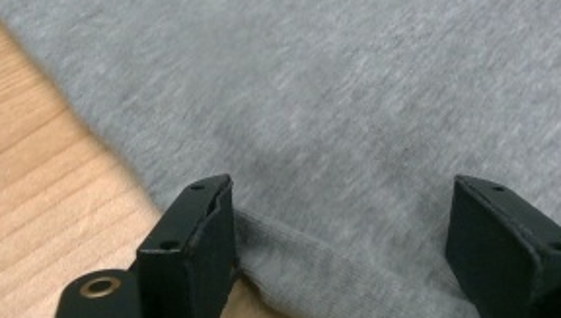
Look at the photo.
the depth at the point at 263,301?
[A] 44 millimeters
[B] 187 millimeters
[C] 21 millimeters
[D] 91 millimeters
D
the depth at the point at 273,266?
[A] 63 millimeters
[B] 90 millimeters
B
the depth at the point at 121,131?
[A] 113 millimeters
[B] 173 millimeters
A
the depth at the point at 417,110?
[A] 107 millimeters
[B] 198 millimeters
A
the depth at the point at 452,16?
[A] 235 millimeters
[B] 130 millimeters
B
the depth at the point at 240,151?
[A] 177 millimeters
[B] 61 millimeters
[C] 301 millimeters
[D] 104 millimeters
D
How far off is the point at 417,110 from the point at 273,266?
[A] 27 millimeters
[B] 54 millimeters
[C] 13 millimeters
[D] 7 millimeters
B
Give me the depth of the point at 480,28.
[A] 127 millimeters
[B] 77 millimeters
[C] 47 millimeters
A
